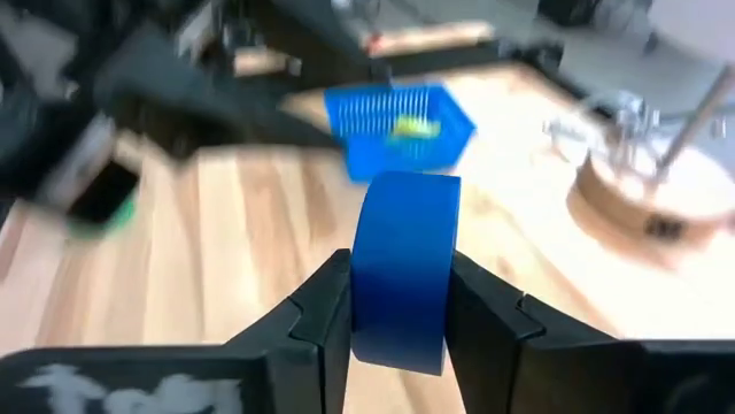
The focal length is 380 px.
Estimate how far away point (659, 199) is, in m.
0.355
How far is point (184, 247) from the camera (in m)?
0.351
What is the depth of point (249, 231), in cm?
36.5
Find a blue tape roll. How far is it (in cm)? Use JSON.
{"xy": [407, 228], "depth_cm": 9.6}
